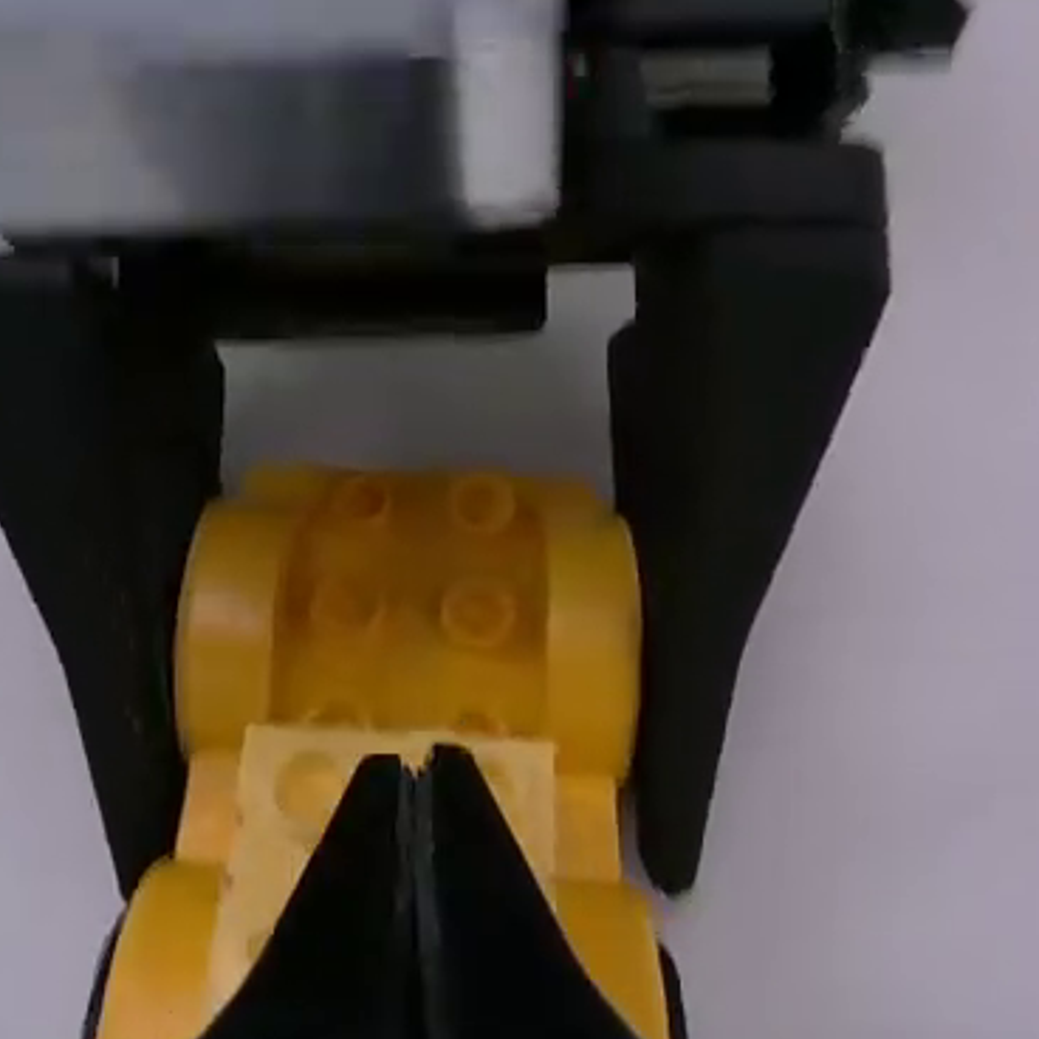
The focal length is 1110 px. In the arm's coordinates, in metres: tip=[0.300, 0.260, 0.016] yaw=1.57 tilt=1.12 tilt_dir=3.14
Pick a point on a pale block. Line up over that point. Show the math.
Pale block: pixel (275, 803)
Where the gripper would land: (424, 954)
Gap right in the image: about -0.015 m
Gap up in the image: about 0.006 m
Image right, in the arm's axes = (cos(yaw), sin(yaw)) = (cos(1.57), sin(1.57)) = (0.001, 1.000)
Image up, in the arm's axes = (-sin(yaw), cos(yaw)) = (-1.000, 0.001)
Move = gap right * image right + gap up * image up = -0.015 * (0.001, 1.000) + 0.006 * (-1.000, 0.001) = (-0.006, -0.015) m
New position = tip + move = (0.300, 0.260) + (-0.006, -0.015) = (0.294, 0.245) m
Length of the move = sqrt((-0.006)^2 + (-0.015)^2) = 0.016 m
Already lined up (within 0.02 m)? 0.016 < 0.02, so yes
